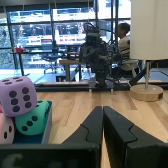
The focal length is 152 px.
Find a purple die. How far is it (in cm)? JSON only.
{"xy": [16, 95], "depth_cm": 34.9}
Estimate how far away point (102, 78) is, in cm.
75.0
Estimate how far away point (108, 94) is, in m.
0.711
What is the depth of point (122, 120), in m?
0.081
